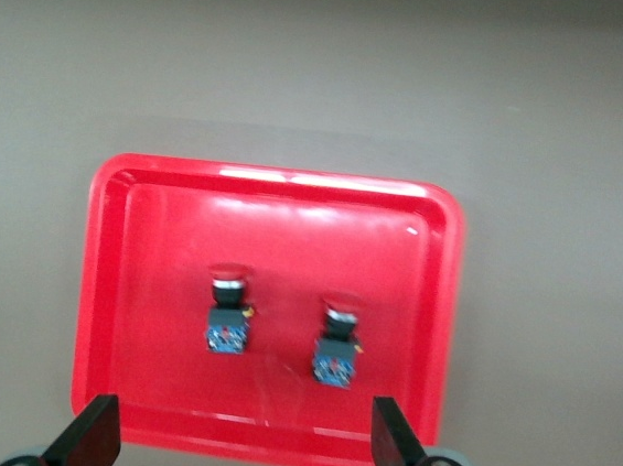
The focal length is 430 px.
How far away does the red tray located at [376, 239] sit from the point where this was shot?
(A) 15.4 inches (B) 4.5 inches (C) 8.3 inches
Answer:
(A)
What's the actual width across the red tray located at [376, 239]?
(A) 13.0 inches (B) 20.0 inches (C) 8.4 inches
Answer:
(A)
